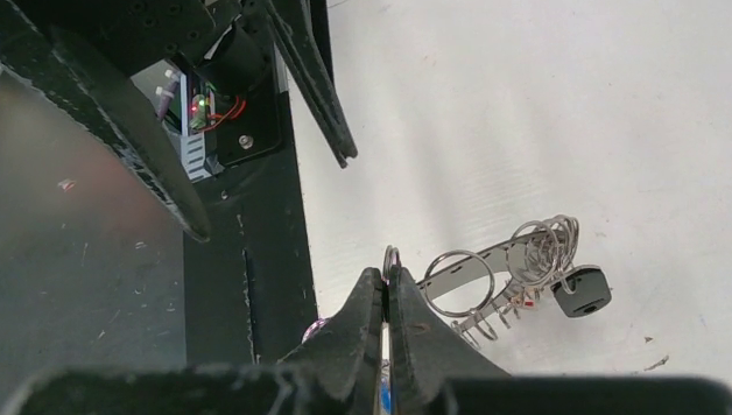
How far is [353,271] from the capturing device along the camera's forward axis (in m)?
0.415

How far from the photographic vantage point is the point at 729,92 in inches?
14.15

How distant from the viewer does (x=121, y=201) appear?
535 mm

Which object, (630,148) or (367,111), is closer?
(630,148)

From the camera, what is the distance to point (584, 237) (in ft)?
1.179

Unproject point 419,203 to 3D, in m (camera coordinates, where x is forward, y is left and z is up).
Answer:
(0.415, -0.044, 0.003)

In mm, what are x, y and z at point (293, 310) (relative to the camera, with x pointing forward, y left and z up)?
(422, 60, -86)

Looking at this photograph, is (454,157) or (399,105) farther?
(399,105)

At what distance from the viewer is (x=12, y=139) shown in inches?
25.03

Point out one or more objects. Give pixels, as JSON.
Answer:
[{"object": "small black fob", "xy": [578, 292]}]

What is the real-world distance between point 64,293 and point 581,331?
48.7cm

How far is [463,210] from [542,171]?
6.9 cm

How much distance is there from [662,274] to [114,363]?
463mm

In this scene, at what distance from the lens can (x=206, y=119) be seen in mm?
532

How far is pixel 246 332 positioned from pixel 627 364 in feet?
0.968

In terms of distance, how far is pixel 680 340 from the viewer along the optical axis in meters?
0.316

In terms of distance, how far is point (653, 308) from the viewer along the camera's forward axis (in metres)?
0.328
